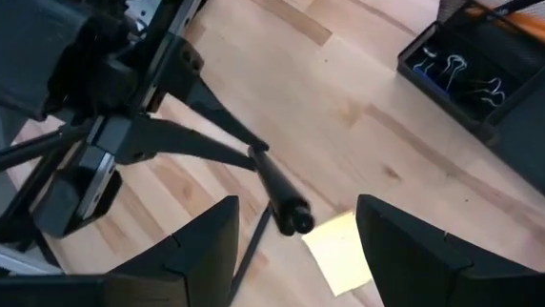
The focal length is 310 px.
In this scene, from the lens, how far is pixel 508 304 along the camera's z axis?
0.048 m

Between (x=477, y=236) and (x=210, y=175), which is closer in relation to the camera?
(x=477, y=236)

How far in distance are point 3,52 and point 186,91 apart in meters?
0.086

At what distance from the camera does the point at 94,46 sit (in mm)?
163

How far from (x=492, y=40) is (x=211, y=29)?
355 millimetres

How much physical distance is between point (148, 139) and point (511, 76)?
324 mm

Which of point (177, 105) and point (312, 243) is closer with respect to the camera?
point (312, 243)

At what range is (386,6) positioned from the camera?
36.6cm

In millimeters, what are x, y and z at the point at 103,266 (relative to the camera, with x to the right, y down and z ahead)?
(-259, 173, 472)

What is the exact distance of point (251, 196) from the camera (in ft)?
1.303

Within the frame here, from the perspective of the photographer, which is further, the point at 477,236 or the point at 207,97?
the point at 477,236

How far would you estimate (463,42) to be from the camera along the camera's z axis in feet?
1.013

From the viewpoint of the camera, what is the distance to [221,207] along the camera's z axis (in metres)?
0.093

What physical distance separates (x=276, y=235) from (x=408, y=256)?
311mm

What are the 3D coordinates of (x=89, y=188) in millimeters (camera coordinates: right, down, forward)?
(-108, 21, 182)

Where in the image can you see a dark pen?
(278, 194)

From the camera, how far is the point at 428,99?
33.4cm

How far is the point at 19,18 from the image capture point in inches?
4.97
